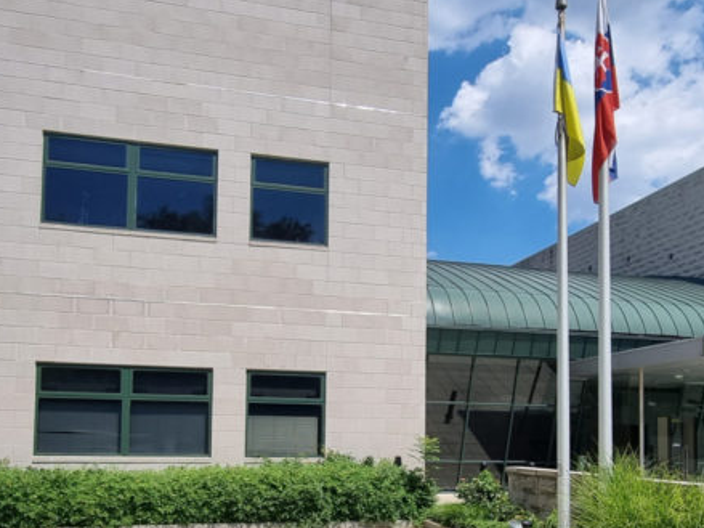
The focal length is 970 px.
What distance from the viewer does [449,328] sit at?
22.0 meters

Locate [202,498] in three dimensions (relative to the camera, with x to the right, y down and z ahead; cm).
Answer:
(-222, 348, 1463)

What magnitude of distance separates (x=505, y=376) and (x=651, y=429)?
5.71 metres

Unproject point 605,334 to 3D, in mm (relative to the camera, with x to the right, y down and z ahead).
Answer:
(3226, 892, 12333)

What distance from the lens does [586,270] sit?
3978 cm

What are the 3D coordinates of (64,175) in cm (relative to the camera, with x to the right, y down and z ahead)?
(-477, -147, 1610)

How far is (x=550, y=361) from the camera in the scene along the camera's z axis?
2360cm

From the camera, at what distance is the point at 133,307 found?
1607cm

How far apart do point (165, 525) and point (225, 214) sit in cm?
523

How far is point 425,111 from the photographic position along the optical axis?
59.4 ft

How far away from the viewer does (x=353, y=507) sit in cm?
1538

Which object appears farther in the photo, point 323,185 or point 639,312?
point 639,312

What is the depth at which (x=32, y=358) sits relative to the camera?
15498mm

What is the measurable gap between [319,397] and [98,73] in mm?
6702

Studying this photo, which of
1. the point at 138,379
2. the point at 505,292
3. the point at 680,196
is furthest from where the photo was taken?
the point at 680,196

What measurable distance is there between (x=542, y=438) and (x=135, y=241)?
12.0 metres

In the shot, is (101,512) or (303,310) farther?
(303,310)

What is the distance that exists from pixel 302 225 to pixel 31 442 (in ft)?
18.7

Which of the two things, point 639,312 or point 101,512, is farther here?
point 639,312

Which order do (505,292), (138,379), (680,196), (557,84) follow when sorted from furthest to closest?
(680,196)
(505,292)
(138,379)
(557,84)

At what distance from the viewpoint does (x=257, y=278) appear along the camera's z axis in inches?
659

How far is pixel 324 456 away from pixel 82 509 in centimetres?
413

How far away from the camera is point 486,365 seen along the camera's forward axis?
22927mm
